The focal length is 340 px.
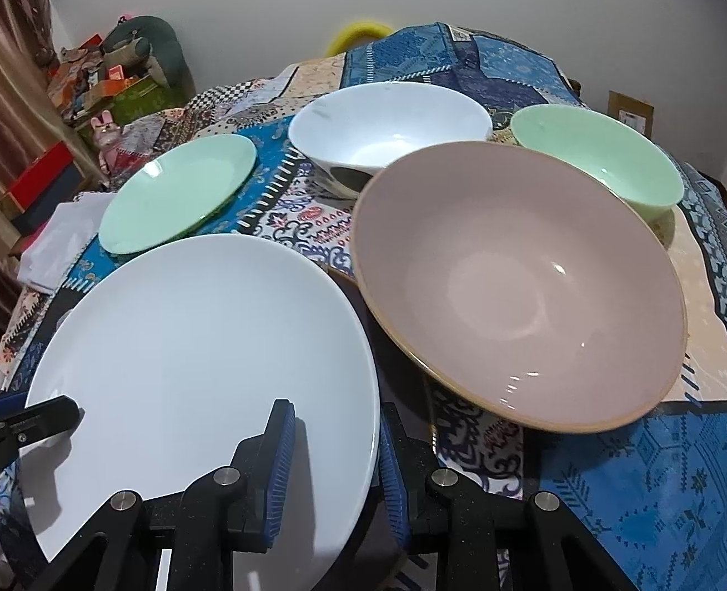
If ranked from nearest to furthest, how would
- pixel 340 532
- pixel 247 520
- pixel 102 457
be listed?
pixel 247 520 < pixel 340 532 < pixel 102 457

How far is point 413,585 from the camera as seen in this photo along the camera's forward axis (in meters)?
0.090

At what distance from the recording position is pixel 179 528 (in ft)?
0.165

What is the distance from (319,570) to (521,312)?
0.482 ft

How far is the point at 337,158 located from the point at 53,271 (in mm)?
739

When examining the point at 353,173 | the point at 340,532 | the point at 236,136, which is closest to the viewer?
the point at 340,532

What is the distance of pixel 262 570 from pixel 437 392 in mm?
101

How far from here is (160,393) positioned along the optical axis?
145 millimetres

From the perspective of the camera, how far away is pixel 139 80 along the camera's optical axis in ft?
3.721

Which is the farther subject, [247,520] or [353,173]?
[353,173]

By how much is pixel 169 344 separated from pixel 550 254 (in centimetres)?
21.6

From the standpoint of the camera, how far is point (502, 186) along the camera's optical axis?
177 millimetres

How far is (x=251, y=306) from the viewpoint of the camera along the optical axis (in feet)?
0.512

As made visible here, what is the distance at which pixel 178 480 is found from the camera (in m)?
0.119

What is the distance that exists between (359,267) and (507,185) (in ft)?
0.370

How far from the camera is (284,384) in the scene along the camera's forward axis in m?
0.134

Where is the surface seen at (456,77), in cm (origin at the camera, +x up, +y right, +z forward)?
(37.2, 16.4, 48.4)

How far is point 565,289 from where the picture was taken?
169 millimetres

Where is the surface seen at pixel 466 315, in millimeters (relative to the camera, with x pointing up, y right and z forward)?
(-9, 51, 165)

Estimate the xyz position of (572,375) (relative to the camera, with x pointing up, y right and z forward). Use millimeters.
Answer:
(-34, 98, 136)

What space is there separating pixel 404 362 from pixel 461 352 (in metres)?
0.026

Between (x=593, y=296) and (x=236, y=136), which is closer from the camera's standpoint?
(x=593, y=296)

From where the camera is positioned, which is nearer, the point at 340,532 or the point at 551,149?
the point at 340,532
